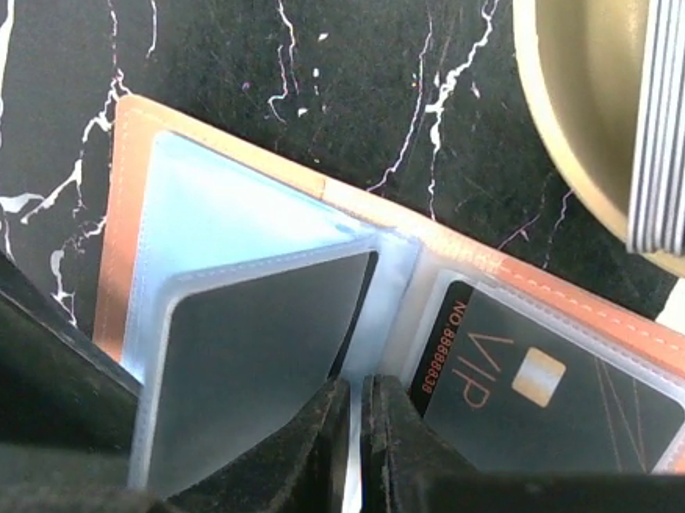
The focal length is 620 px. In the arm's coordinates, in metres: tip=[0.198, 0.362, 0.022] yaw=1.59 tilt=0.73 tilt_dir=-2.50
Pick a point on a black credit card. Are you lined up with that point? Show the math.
Black credit card: at (524, 401)
Spot straight below the gripper: (355, 386)
Offset right in the picture ≈ 0.041 m
Offset up in the picture ≈ 0.006 m (measured parallel to the ground, though from here the point appears below the landing spot)
Picture right, in the arm's axes = (cos(yaw), sin(yaw)) = (cos(1.59), sin(1.59)) = (-0.019, 1.000)
Picture up, in the arm's axes = (-sin(yaw), cos(yaw)) = (-1.000, -0.019)
Move = offset right × picture right + offset up × picture up = 0.041 × (-0.019, 1.000) + 0.006 × (-1.000, -0.019) = (-0.007, 0.041) m
New position = tip + move = (0.198, 0.362) + (-0.007, 0.041) = (0.191, 0.403) m
Distance to move = √((-0.007)² + 0.041²) = 0.042 m
Lined up (within 0.02 m)? 0.042 ≥ 0.02, so no
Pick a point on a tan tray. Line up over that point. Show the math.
Tan tray: at (601, 28)
Spot straight below the gripper: (355, 386)
Offset right in the picture ≈ 0.048 m
Offset up in the picture ≈ 0.077 m
Picture right, in the arm's axes = (cos(yaw), sin(yaw)) = (cos(1.59), sin(1.59)) = (-0.019, 1.000)
Picture up, in the arm's axes = (-sin(yaw), cos(yaw)) = (-1.000, -0.019)
Move = offset right × picture right + offset up × picture up = 0.048 × (-0.019, 1.000) + 0.077 × (-1.000, -0.019) = (-0.078, 0.047) m
New position = tip + move = (0.198, 0.362) + (-0.078, 0.047) = (0.120, 0.409) m
Distance to move = √((-0.078)² + 0.047²) = 0.091 m
Lined up before the move (within 0.02 m)? 0.091 ≥ 0.02, so no
